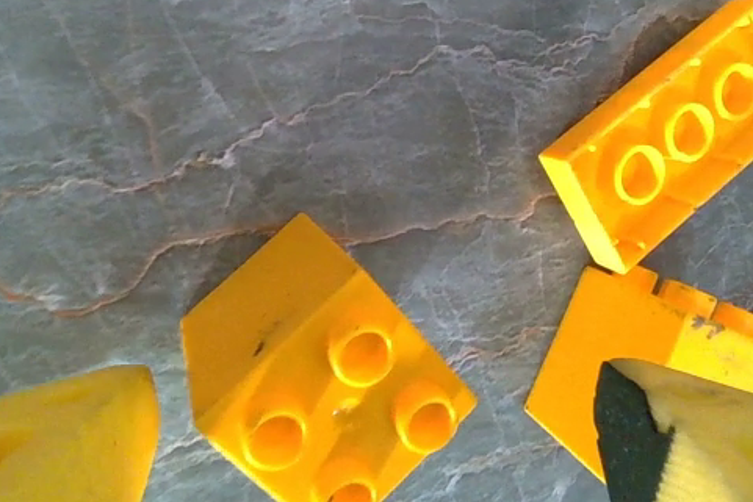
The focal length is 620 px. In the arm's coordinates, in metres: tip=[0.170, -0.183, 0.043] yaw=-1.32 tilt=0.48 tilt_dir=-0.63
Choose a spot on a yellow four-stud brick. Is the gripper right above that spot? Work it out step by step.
Yellow four-stud brick: pixel (324, 413)
Where the gripper would land: (371, 393)
Offset right in the image ≈ -0.008 m
Offset up in the image ≈ 0.000 m
Image right, in the arm's axes = (cos(yaw), sin(yaw)) = (cos(-1.32), sin(-1.32)) = (0.248, -0.969)
Image up, in the arm's axes = (-sin(yaw), cos(yaw)) = (0.969, 0.248)
Move = offset right × image right + offset up × image up = -0.008 × (0.248, -0.969) + 0.000 × (0.969, 0.248) = (-0.002, 0.008) m
Target = tip + move = (0.170, -0.183) + (-0.002, 0.008) = (0.168, -0.175) m
Length of the move = √((-0.002)² + 0.008²) = 0.008 m
Lined up (within 0.02 m)? 0.008 < 0.02, so yes
